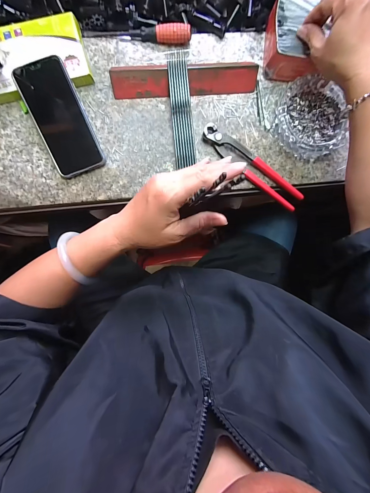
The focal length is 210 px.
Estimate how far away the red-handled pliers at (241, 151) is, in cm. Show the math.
Opposite edges: (205, 126), (300, 200)
Real size across the view ≈ 20.3 cm
Size in pixels = √((300 − 205)² + (200 − 126)²) = 120 px
Depth = focal length × real size / size in pixels = 210 × 20.3 / 120 = 35.5 cm
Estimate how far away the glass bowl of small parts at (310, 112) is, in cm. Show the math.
Opposite edges: (310, 75), (310, 160)
Real size across the view ≈ 14.0 cm
Size in pixels = 160 − 75 = 85 px
Depth = focal length × real size / size in pixels = 210 × 14.0 / 85 = 34.6 cm
